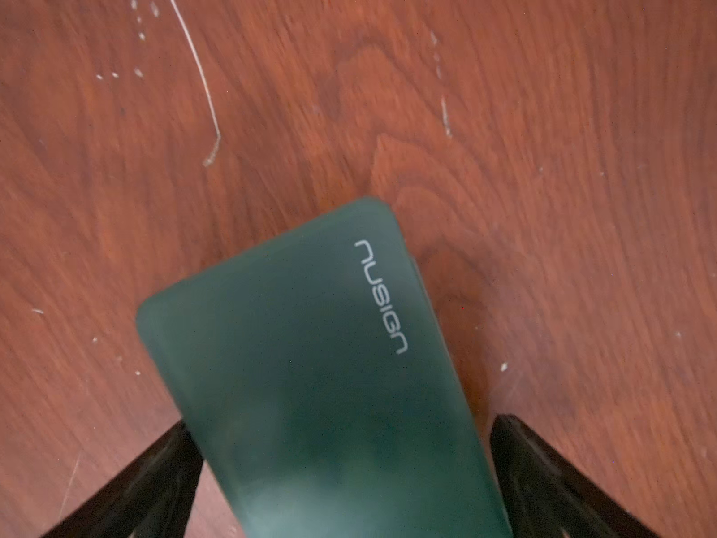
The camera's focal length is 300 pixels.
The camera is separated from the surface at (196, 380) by 2.8 in.
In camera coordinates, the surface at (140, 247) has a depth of 3.8 in.
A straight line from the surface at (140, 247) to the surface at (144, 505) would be 2.6 in long.
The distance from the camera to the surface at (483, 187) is 3.7 in.
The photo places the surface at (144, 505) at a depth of 2.7 in.
